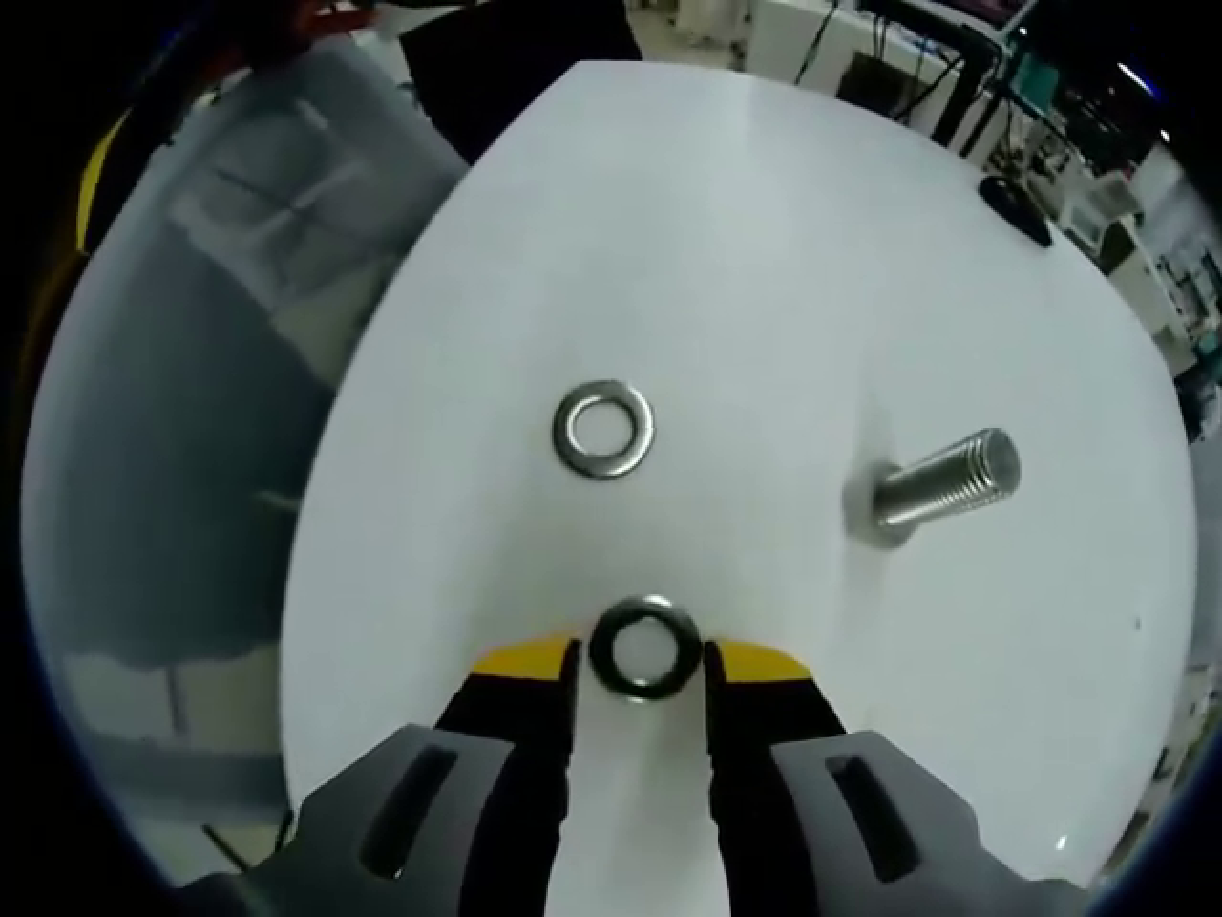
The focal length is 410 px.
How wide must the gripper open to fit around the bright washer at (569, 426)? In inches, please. Measured across, the bright washer at (569, 426) comes to 1.4 in.
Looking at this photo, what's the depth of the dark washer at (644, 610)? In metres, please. The estimated depth of the dark washer at (644, 610) from the camera is 0.124 m.
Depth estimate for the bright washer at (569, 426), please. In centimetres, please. The bright washer at (569, 426) is at a depth of 14.0 cm.
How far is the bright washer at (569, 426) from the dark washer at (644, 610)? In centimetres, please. The bright washer at (569, 426) and the dark washer at (644, 610) sit about 6.7 cm from each other.
